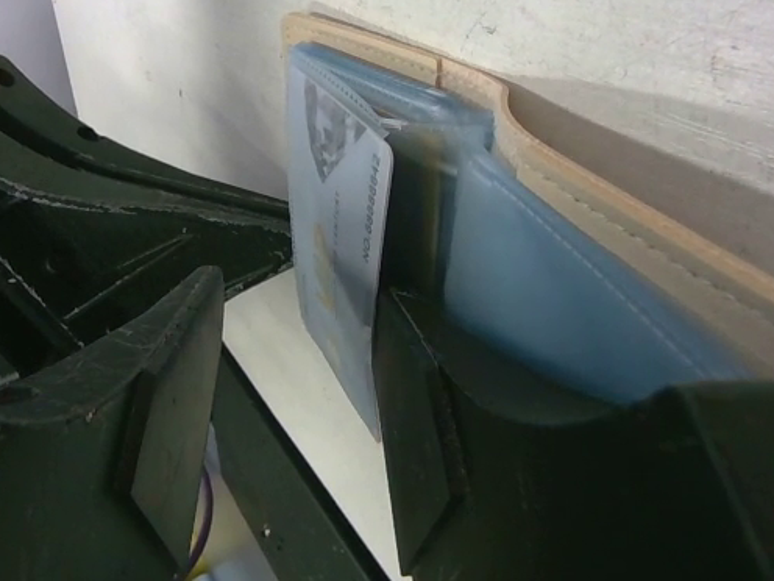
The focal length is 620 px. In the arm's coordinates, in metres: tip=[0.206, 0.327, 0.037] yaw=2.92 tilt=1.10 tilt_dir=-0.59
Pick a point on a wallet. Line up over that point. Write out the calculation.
Wallet: pixel (620, 267)
Spot straight below the gripper: (333, 268)
Error right in the picture: about 0.064 m
Error up in the picture: about 0.038 m
Picture right, in the arm's axes = (cos(yaw), sin(yaw)) = (cos(2.92), sin(2.92)) = (-0.976, 0.220)
Picture up, in the arm's axes = (-sin(yaw), cos(yaw)) = (-0.220, -0.976)
Move = error right * picture right + error up * picture up = 0.064 * (-0.976, 0.220) + 0.038 * (-0.220, -0.976) = (-0.071, -0.023) m
New position = tip + move = (0.206, 0.327) + (-0.071, -0.023) = (0.135, 0.304) m
Distance to move = sqrt((-0.071)^2 + (-0.023)^2) = 0.075 m
Already lined up (within 0.02 m)? 0.075 >= 0.02, so no
